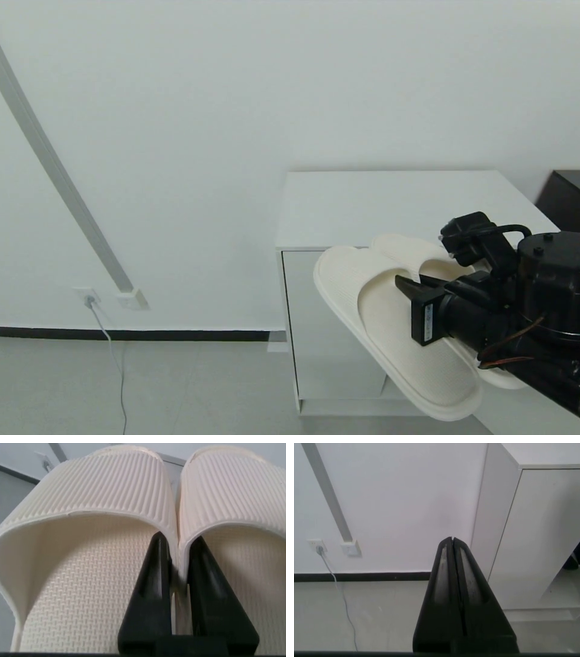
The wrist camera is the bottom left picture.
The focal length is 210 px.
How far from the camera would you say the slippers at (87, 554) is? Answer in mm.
It's about 202 millimeters away.
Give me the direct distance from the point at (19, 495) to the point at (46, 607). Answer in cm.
Straight line: 157.1 centimeters.
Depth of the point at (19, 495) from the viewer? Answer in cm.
The depth is 147.8 centimeters.
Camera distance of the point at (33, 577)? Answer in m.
0.190 meters or so.
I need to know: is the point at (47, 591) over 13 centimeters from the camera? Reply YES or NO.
YES
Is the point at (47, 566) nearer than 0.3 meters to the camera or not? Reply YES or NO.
YES
